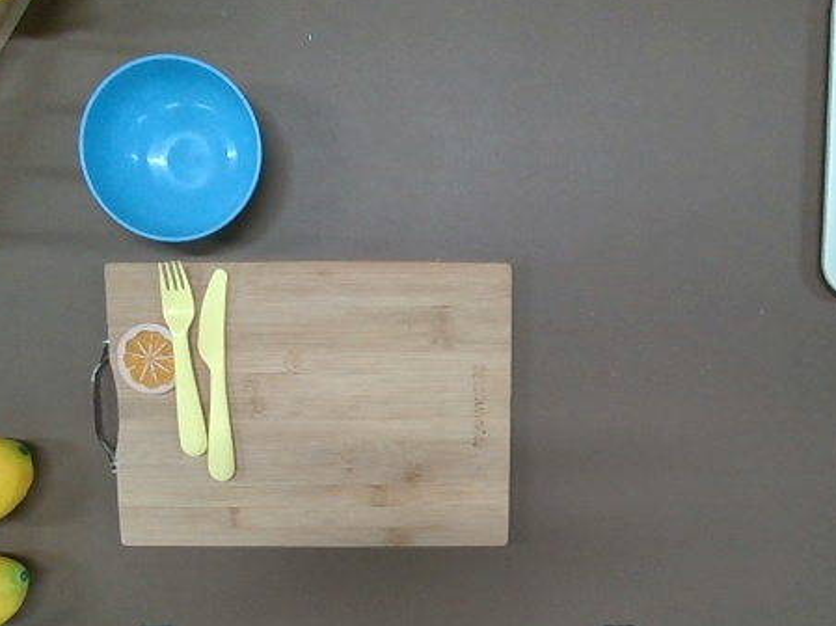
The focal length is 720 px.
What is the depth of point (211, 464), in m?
0.597
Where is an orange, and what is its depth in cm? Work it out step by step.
Location: (146, 347)
Edges: (145, 325), (145, 392)
Size in the image = 392 − 325 = 67 px
Real size ≈ 5.5 cm
Distance = focal length × real size ÷ size in the image = 720 × 5.5 ÷ 67 = 59.1 cm
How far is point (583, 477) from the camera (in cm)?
61.6
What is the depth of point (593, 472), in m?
0.616
